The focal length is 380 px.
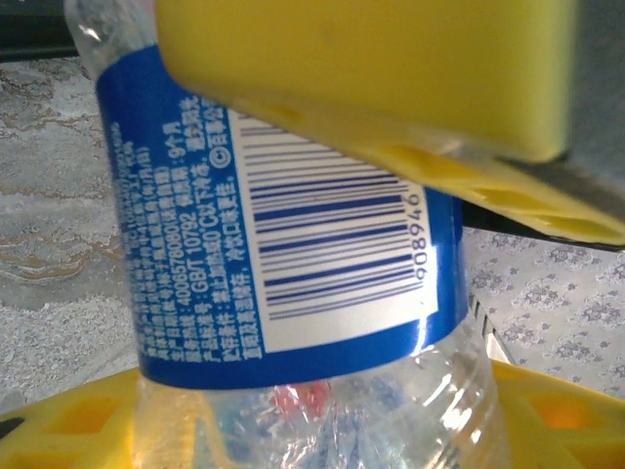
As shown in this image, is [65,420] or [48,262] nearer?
[65,420]

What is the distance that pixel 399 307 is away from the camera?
61mm

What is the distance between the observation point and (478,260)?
647 mm

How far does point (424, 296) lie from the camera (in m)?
0.064

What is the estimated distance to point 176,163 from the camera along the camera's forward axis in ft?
0.186

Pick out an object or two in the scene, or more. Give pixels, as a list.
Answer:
- clear blue-label bottle (294,245)

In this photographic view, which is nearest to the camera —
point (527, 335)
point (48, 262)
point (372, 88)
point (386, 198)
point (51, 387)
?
point (372, 88)

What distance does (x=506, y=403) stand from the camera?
0.222 feet

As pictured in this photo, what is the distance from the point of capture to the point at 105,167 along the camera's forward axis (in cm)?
26.6

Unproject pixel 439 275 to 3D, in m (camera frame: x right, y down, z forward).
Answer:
(0.021, 0.007, 0.067)

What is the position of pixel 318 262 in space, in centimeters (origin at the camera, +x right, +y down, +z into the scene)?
(0.0, 0.4, 5.7)

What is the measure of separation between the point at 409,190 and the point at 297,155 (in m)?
0.019

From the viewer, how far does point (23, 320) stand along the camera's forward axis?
0.653 ft

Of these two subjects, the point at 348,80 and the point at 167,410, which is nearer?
the point at 348,80

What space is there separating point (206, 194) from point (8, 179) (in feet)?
0.759

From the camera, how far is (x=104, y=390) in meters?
0.073

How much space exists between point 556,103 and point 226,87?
0.028 m
